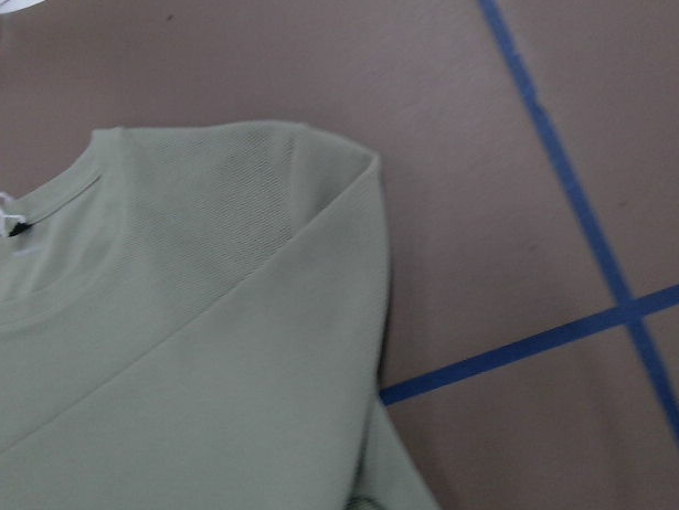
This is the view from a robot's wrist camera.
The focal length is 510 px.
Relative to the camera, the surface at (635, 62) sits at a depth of 0.305 meters.
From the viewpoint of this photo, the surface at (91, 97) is 0.408 meters away.
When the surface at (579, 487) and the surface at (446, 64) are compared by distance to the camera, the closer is the surface at (579, 487).
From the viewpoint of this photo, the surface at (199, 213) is 0.361 meters away.
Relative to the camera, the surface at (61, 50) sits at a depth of 0.425 meters.
